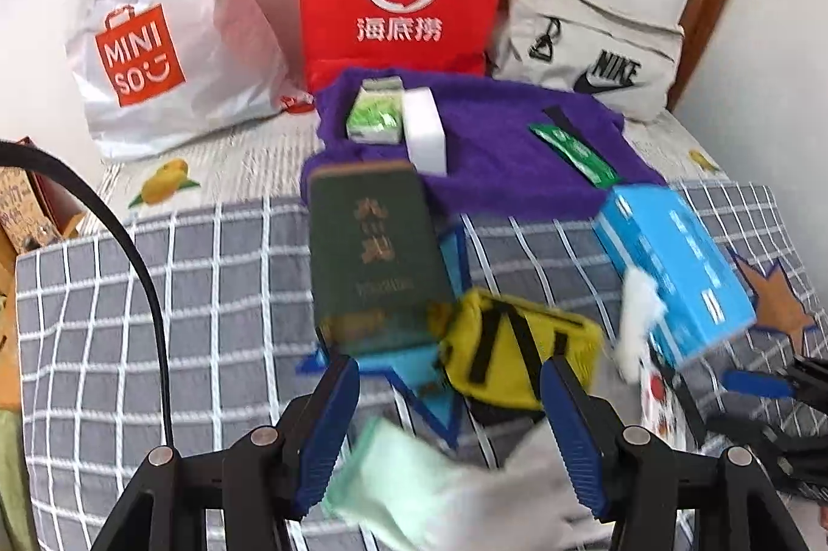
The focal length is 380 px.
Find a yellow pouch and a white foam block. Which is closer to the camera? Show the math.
Yellow pouch: at (494, 348), depth ≈ 23.5 cm
White foam block: at (420, 115), depth ≈ 30.2 cm
Compare the depths: 23.5 < 30.2
Closer: yellow pouch
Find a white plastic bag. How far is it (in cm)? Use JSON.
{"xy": [173, 55], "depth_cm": 22.6}
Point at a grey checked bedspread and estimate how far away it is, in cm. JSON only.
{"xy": [231, 271], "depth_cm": 24.6}
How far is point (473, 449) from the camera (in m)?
0.207
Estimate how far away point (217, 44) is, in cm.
24.6
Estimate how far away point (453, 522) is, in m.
0.176
